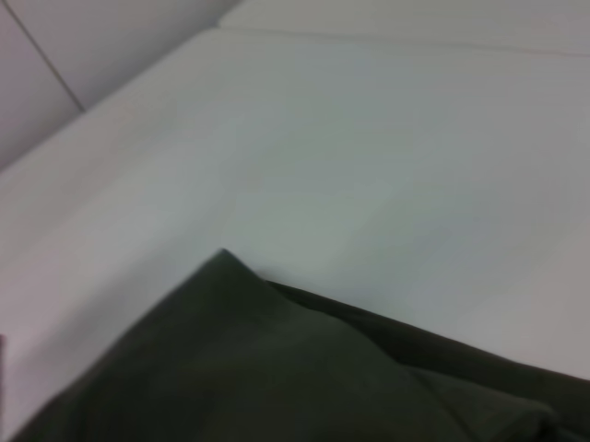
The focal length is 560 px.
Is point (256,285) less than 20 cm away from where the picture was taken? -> No
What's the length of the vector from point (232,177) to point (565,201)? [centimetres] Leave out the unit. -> 25.1
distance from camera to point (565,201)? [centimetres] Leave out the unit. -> 29.7
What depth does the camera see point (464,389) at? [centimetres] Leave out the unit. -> 23.8
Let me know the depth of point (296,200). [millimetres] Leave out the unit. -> 394
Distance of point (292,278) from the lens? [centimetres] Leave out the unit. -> 33.6
